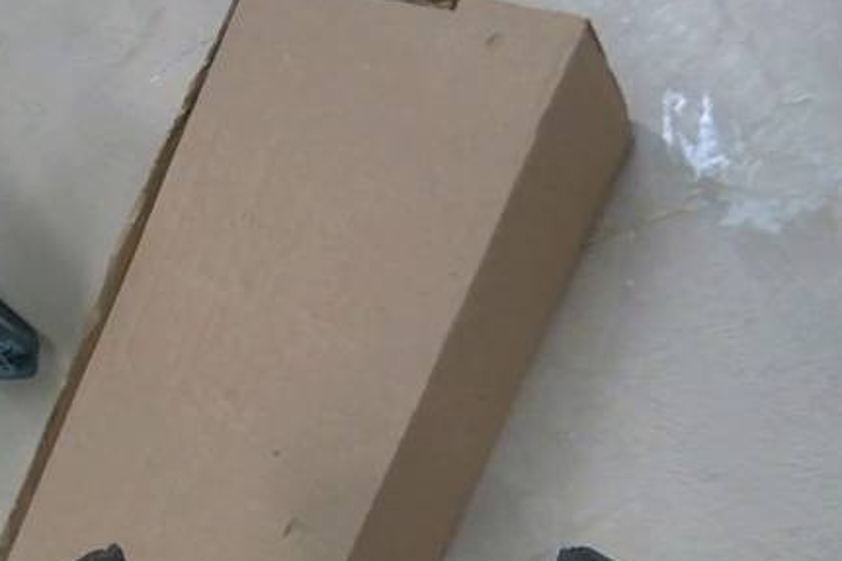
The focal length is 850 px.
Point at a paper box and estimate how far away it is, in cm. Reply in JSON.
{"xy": [331, 366], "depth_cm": 18.8}
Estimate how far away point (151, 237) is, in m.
0.216
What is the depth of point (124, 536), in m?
0.207
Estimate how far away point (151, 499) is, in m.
0.205
